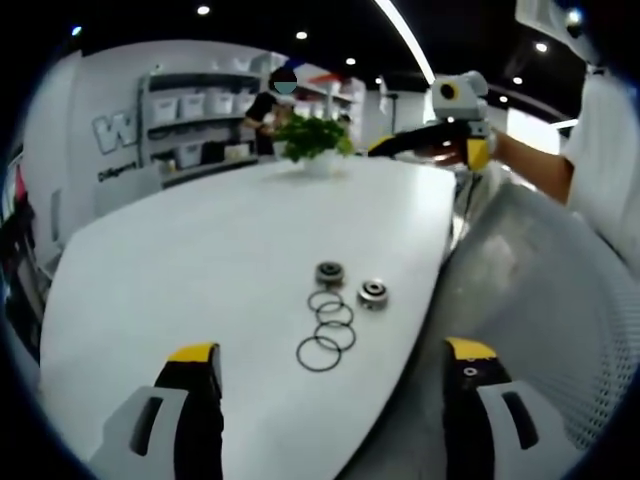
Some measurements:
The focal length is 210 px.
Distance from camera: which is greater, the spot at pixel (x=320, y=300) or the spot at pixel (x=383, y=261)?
The spot at pixel (x=383, y=261).
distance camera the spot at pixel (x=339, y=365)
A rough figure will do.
Roughly 7 inches.
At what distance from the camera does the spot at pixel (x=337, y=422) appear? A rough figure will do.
Roughly 5 inches.
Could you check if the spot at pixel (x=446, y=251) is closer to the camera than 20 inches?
Yes.
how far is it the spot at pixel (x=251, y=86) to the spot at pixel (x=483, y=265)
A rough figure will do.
Roughly 123 inches.
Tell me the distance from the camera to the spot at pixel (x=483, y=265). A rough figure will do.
Roughly 9 inches.
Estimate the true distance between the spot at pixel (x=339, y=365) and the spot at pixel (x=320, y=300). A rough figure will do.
Roughly 4 inches.
